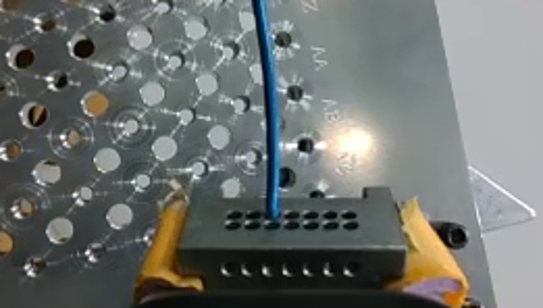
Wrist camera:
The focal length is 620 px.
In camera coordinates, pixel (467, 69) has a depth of 26 cm.
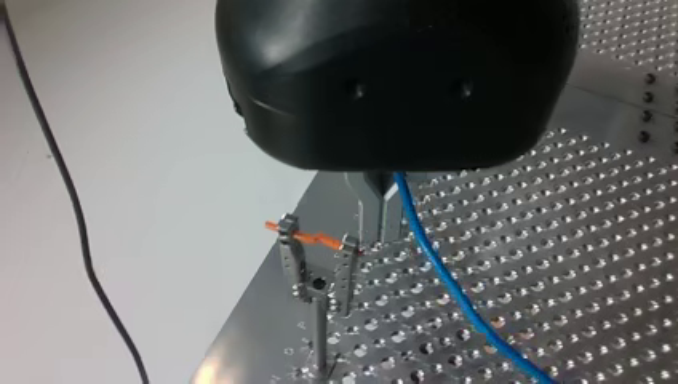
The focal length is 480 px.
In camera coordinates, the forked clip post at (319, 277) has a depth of 22 cm.
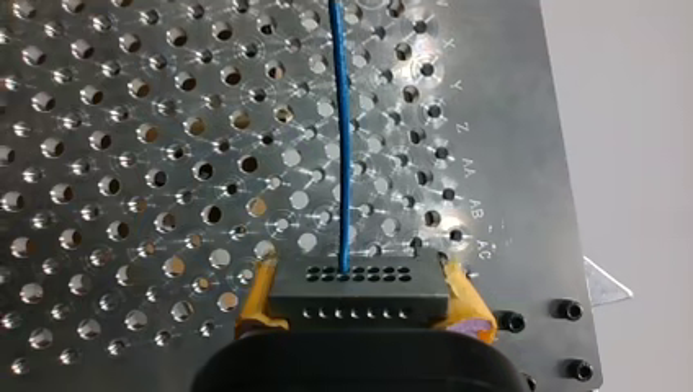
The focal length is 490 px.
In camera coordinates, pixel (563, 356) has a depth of 24 cm.
